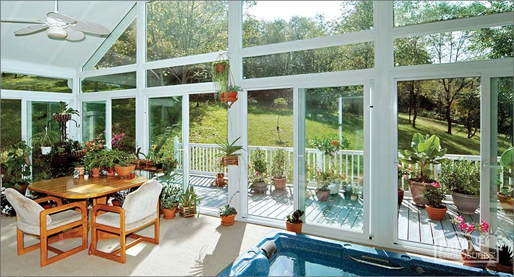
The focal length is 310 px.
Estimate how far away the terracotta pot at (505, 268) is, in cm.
295.3
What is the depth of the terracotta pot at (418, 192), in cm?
373.6
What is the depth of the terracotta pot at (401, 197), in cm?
369.5
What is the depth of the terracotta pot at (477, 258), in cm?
301.2
